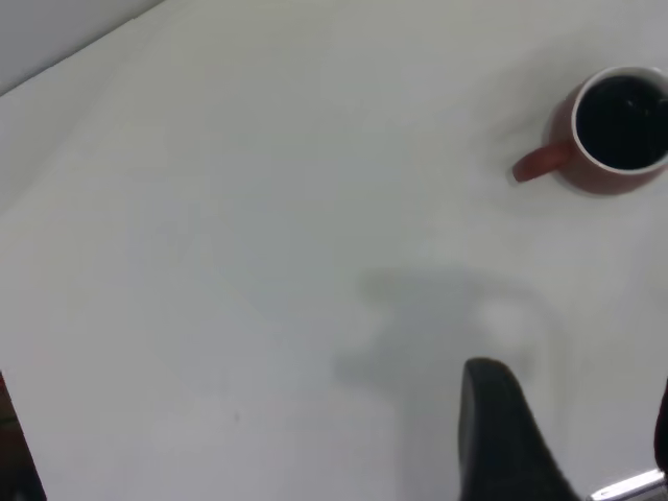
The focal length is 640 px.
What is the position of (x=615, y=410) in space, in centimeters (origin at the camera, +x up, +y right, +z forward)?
(-12.8, 22.9, 54.0)

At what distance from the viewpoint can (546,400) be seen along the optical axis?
0.550m

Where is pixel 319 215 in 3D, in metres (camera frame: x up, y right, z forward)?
(0.040, -0.020, 0.595)

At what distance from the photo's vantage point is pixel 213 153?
24.27 inches

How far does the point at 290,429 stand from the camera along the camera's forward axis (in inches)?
23.27

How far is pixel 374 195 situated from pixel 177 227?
19.3 cm

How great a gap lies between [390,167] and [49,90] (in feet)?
1.173

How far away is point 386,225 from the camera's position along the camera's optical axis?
58.2 cm

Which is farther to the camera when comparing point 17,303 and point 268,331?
point 17,303

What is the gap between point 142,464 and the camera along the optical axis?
2.022 ft

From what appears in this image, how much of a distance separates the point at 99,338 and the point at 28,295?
0.290ft

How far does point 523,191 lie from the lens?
561 millimetres

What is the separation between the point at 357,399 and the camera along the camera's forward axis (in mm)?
581

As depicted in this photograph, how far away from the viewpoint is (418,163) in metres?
0.579

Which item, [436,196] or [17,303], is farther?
[17,303]

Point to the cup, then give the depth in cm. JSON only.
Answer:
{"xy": [617, 132], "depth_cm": 50.6}

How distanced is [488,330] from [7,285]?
1.561ft

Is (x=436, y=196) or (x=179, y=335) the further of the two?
(x=179, y=335)
